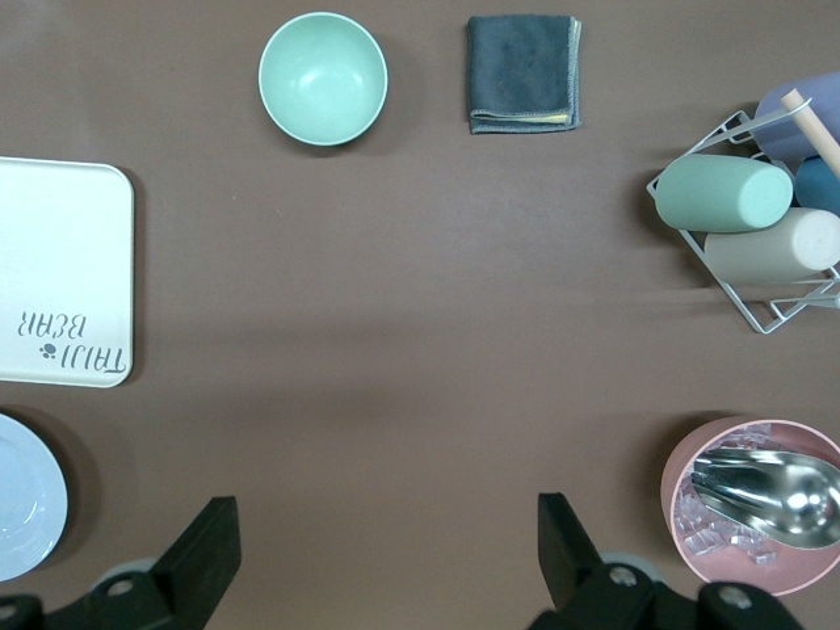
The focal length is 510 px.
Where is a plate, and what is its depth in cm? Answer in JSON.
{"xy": [33, 488], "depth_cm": 62.5}
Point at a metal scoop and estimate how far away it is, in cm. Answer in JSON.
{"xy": [780, 492], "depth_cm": 53.9}
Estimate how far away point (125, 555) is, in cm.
64.8
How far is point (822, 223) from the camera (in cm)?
43.2
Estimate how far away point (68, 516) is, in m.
0.64
